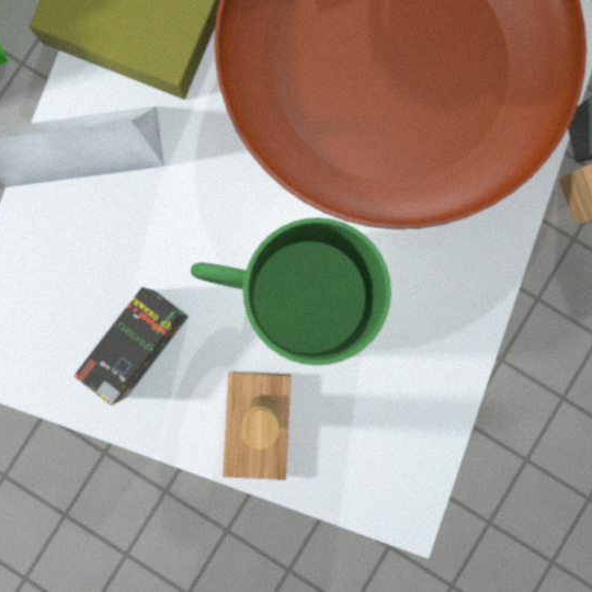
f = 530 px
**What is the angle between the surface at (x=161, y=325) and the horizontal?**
1°

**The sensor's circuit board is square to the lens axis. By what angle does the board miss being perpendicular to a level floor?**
86°

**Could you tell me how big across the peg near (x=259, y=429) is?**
2 cm

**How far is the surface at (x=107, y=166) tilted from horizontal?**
90°

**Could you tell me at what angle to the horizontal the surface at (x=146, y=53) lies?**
0°

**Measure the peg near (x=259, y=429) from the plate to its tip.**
6 cm

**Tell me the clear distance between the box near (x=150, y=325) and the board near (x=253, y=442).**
5 cm

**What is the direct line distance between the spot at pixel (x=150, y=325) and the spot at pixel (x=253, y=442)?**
10 cm

